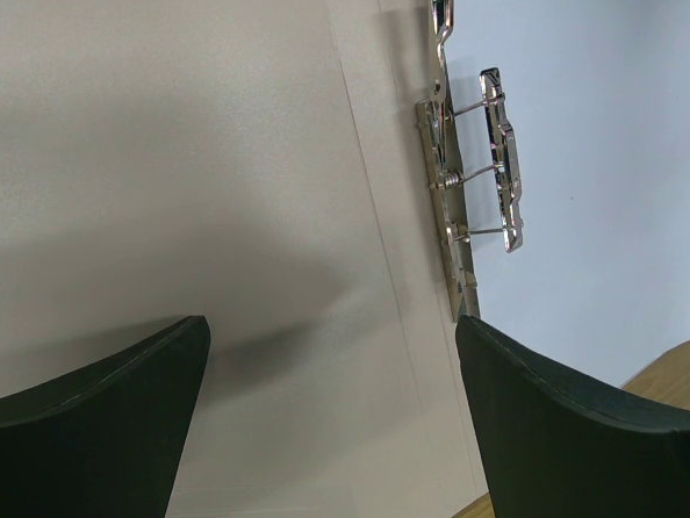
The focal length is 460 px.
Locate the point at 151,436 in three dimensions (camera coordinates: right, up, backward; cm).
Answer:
(-4.6, -4.3, -10.8)

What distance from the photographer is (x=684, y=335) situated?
1.024ft

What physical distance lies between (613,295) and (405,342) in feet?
0.49

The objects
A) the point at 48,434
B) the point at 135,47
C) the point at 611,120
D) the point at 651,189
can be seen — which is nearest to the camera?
the point at 48,434

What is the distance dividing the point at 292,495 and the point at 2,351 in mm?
116

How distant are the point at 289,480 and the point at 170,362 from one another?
0.09m

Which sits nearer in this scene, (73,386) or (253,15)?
(73,386)

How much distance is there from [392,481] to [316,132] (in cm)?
15.6

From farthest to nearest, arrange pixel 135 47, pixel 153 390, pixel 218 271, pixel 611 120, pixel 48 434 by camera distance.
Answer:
1. pixel 611 120
2. pixel 218 271
3. pixel 135 47
4. pixel 153 390
5. pixel 48 434

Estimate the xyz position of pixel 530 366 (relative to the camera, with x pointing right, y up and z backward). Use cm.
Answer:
(4.0, -2.3, -9.7)

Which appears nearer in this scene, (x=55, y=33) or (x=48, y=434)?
(x=48, y=434)

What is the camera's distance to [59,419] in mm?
74

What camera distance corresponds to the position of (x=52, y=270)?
0.13m

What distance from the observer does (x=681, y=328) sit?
0.31 meters

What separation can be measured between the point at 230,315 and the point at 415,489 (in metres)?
0.13

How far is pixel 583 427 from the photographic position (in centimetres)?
6.9

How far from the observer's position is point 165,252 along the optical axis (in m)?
0.14

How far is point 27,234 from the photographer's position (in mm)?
126

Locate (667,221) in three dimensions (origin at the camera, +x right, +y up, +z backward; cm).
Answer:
(19.9, 2.3, -27.6)

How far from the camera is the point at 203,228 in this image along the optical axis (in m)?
0.15

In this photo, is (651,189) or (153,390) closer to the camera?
(153,390)

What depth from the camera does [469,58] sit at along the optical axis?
0.19 meters

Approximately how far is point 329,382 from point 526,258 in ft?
0.38
